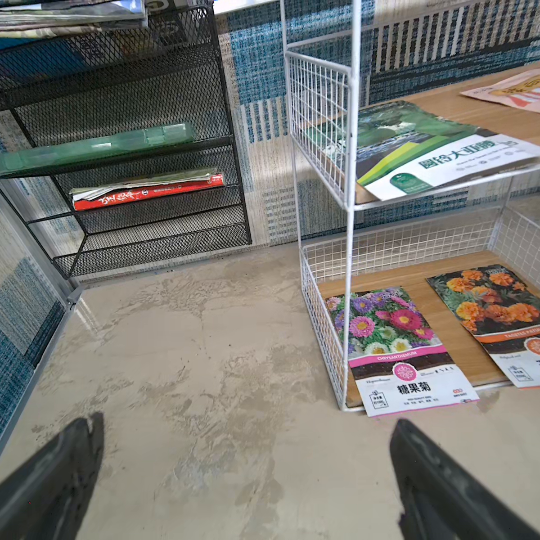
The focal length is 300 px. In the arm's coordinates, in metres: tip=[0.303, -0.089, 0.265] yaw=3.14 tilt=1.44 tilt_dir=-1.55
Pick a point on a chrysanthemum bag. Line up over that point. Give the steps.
Chrysanthemum bag: at (391, 346)
Where the gripper would land: below the picture
Gap right in the picture ≈ 0.151 m
Gap up in the picture ≈ 0.206 m
Picture right, in the arm's axes = (cos(yaw), sin(yaw)) = (cos(3.14), sin(3.14)) = (-1.000, 0.002)
Picture up, in the arm's axes = (-sin(yaw), cos(yaw)) = (-0.002, -1.000)
Move = gap right × picture right + gap up × picture up = 0.151 × (-1.000, 0.002) + 0.206 × (-0.002, -1.000) = (-0.151, -0.206) m
Goal = tip + move = (0.303, -0.089) + (-0.151, -0.206) = (0.152, -0.295) m
Distance to move = √((-0.151)² + (-0.206)²) = 0.255 m
Already lined up (within 0.02 m)? 0.255 ≥ 0.02, so no
